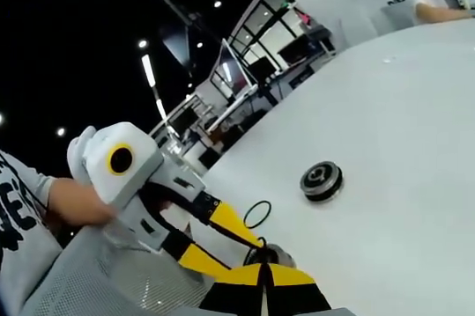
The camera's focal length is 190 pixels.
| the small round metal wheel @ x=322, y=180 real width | 4 cm |
